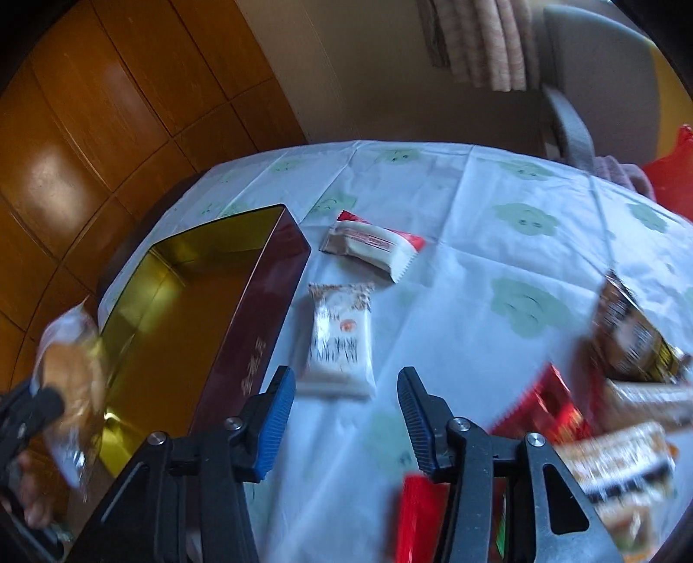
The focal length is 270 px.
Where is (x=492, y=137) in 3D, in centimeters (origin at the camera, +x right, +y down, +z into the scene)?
(67.5, -75.3, 90.0)

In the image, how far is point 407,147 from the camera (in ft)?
1.051

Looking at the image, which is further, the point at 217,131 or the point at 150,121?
the point at 217,131

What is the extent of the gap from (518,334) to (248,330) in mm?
182

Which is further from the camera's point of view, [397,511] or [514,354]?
[514,354]

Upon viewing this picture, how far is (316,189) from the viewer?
322mm

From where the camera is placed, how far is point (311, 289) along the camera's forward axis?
0.207 metres

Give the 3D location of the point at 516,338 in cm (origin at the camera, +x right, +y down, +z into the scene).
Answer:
(11.4, 2.4, 14.9)

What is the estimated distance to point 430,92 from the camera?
0.881 meters

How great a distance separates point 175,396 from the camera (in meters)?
0.213

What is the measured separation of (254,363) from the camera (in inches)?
7.01

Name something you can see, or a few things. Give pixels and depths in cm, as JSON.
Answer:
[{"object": "white packet", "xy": [340, 340], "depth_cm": 17.2}, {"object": "desk", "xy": [455, 303], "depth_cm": 17.7}]

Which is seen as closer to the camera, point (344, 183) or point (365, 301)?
point (365, 301)

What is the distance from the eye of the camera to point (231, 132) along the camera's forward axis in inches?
44.29

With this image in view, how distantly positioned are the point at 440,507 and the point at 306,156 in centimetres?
48.6

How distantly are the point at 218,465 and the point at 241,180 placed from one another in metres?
0.518

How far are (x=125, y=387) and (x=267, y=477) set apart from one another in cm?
25.8

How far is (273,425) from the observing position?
0.078 m
